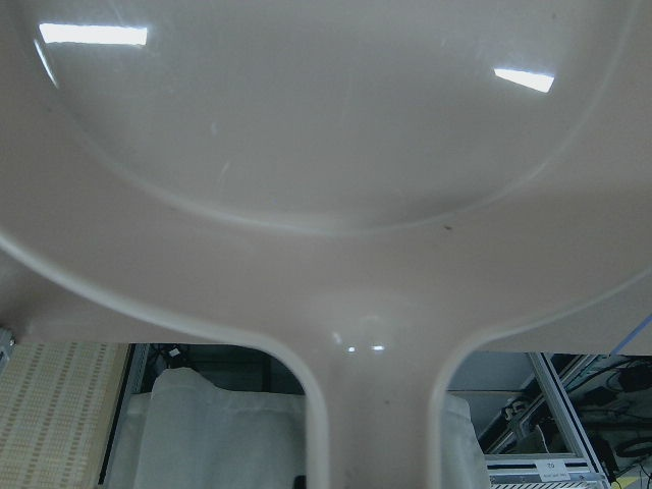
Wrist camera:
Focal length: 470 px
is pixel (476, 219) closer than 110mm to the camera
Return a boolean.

False

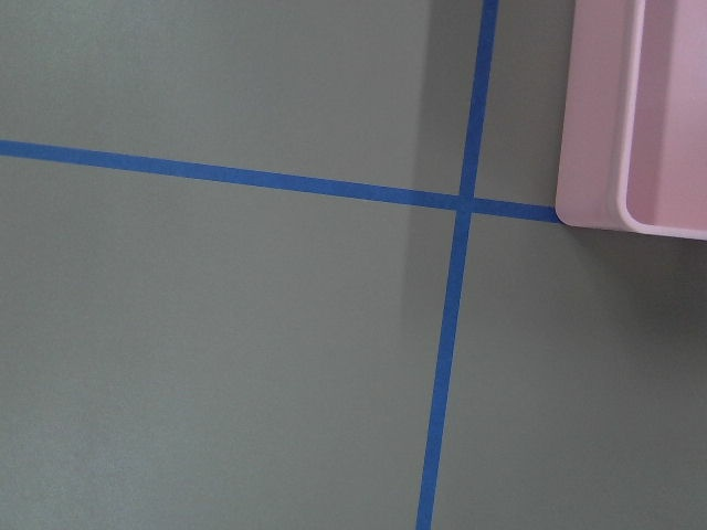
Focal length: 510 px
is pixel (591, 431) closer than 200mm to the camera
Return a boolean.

False

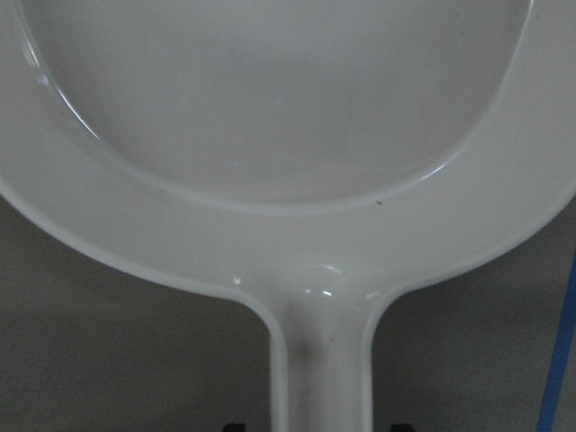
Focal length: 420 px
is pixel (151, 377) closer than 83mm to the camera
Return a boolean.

False

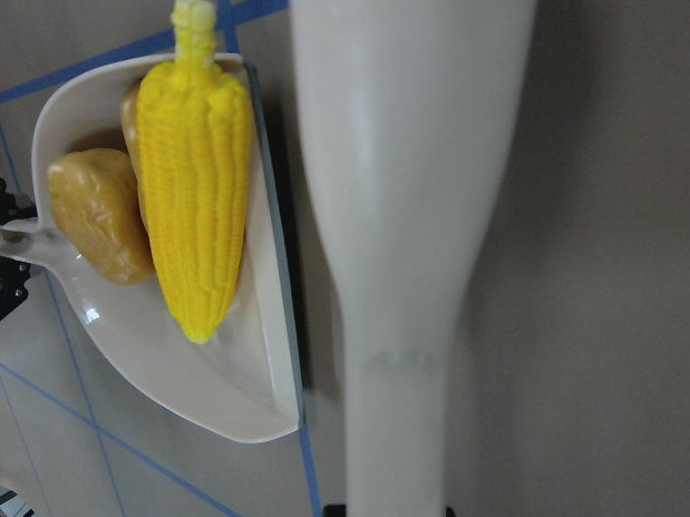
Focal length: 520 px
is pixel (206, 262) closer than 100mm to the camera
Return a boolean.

False

